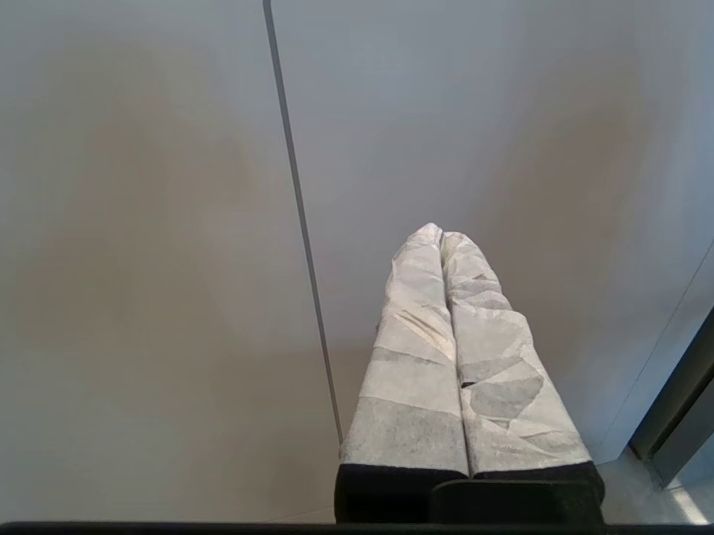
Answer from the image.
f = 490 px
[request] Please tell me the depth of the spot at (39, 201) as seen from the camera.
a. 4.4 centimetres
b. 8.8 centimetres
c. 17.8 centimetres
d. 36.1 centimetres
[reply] d
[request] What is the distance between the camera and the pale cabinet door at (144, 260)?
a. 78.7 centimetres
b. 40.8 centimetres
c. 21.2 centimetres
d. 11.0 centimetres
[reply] b
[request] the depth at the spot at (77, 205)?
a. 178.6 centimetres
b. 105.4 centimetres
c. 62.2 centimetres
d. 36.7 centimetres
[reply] d
